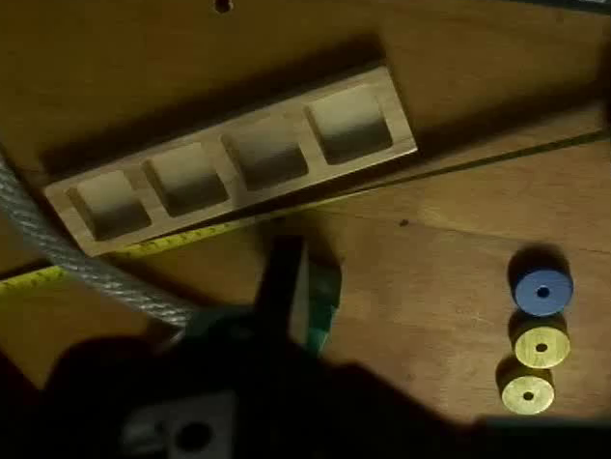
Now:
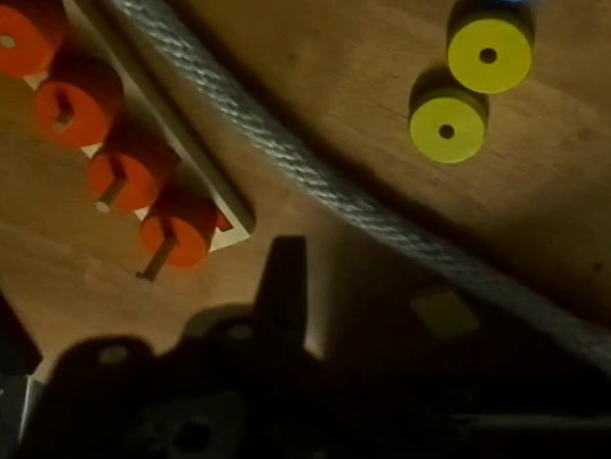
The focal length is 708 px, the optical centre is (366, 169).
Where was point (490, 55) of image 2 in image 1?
[543, 347]
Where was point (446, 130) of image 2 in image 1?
[527, 395]
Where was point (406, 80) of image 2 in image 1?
[490, 369]
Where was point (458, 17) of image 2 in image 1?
[514, 328]
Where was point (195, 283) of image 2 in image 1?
out of view
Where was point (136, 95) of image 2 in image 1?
hidden
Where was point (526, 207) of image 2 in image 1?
[596, 422]
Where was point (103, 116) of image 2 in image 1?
hidden
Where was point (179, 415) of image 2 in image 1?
on the gripper
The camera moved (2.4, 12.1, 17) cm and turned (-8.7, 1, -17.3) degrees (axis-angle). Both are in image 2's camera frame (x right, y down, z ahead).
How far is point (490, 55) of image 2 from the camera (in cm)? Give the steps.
In image 1: (543, 347)
Lens distortion: small
With the camera's turn undone = (543, 347) rotated by (8.7, -1, 17.3) degrees = (482, 278)
Parallax in y = 278 - 55 = 223 px
Pixels from centre = 278 - 169 = 109 px
Depth = (focal length × move down - pixels from centre × move ahead) / parallax = (708 × 12.1 - 109 × 17) / 223 = (8566.8 - 1853) / 223 = 6713.8 / 223 = 30.1 cm
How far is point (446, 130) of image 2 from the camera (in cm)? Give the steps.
In image 1: (527, 395)
Lens distortion: small
With the camera's turn undone = (527, 395) rotated by (8.7, -1, 17.3) degrees = (453, 316)
Parallax in y = 316 - 130 = 186 px
Pixels from centre = 316 - 169 = 147 px
Depth = (focal length × move down - pixels from centre × move ahead) / parallax = (708 × 12.1 - 147 × 17) / 186 = (8566.8 - 2499) / 186 = 6067.8 / 186 = 32.6 cm
